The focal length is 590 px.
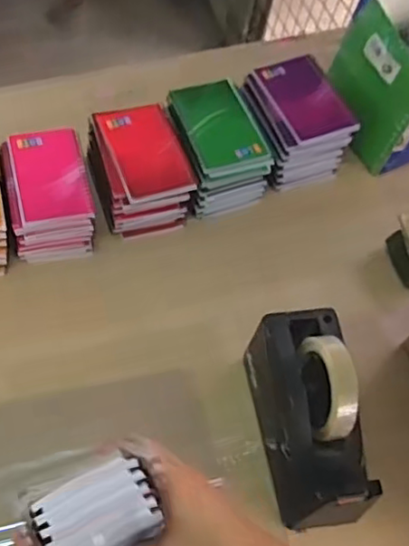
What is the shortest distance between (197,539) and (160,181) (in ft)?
1.46

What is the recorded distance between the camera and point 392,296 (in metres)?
0.77

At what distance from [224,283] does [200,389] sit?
0.461ft

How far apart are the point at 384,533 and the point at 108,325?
375 mm

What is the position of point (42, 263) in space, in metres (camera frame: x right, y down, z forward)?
(-0.198, -0.011, 0.721)

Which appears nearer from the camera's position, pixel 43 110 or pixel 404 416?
pixel 404 416

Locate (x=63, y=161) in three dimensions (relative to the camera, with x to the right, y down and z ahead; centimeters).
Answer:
(-17.0, -12.8, 72.8)

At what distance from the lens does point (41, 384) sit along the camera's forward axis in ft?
2.10

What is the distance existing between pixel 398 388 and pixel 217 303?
8.90 inches

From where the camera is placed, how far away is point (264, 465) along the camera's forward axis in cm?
63.1

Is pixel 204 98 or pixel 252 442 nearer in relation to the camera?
pixel 252 442

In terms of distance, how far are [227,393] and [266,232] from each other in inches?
8.76

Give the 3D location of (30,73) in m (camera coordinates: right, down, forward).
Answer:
(-0.706, -0.771, 2.487)

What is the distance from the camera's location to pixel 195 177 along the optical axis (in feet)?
2.49

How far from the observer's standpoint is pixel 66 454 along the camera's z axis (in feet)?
1.98

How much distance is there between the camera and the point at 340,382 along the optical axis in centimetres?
55.6

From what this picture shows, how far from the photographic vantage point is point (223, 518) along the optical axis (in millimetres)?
411

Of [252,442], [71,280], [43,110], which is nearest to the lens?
[252,442]

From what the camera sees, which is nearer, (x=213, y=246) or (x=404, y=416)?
(x=404, y=416)

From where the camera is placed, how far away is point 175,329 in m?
0.69

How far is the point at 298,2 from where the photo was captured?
224.0 centimetres

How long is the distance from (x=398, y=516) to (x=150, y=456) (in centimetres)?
33.2

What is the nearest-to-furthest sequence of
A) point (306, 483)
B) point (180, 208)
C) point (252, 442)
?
point (306, 483)
point (252, 442)
point (180, 208)
